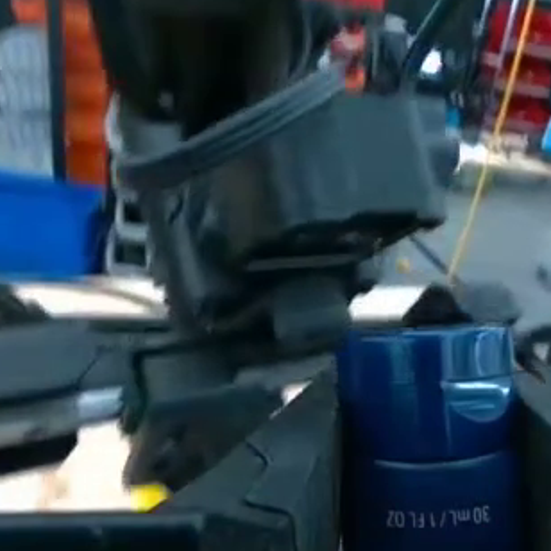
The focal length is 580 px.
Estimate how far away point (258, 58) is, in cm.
17.0
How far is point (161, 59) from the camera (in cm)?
16.8
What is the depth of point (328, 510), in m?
0.081
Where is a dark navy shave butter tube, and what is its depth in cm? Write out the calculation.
Pixel: (428, 399)
Endpoints: (344, 471), (517, 468)
Size in pixels = √((517 - 344)² + (471 - 468)²) = 173 px
True size ≈ 2.6 cm
Distance = focal length · true size / size in pixels = 580 · 2.6 / 173 = 8.7 cm
